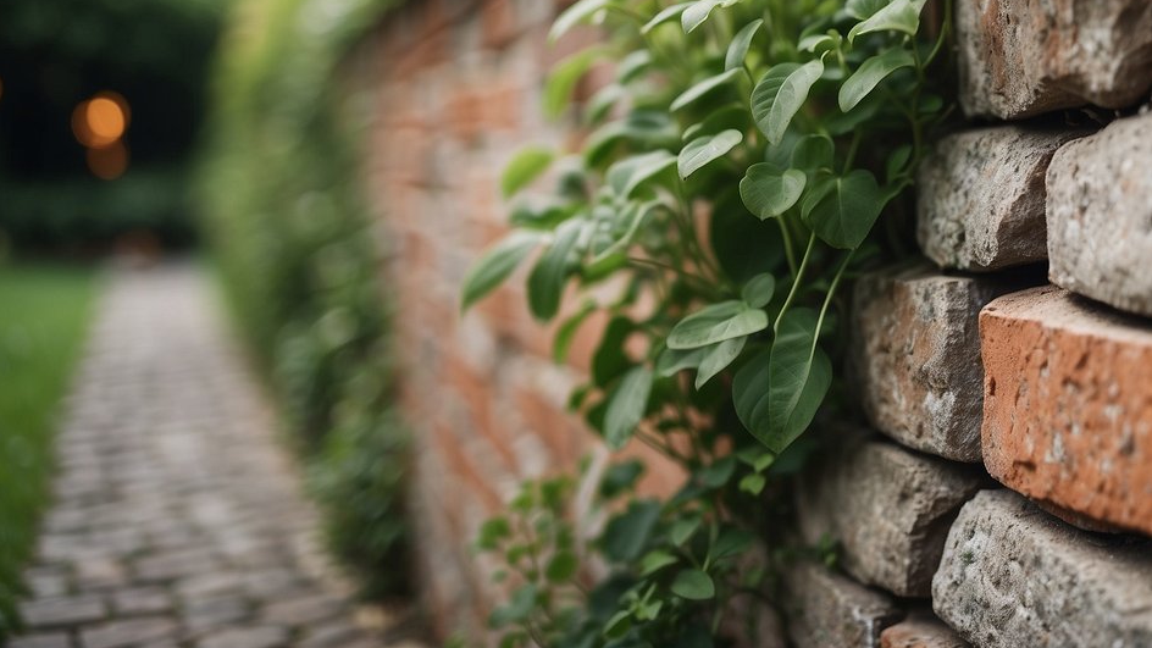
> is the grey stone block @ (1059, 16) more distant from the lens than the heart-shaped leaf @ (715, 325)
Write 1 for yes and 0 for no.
0
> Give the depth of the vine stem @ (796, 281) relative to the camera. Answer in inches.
23.1 inches.
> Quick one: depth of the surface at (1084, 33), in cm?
50.8 centimeters.
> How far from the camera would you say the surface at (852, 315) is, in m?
0.658 meters.
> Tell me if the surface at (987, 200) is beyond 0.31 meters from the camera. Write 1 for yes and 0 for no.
1
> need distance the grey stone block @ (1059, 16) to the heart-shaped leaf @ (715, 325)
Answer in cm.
22.3 centimeters.
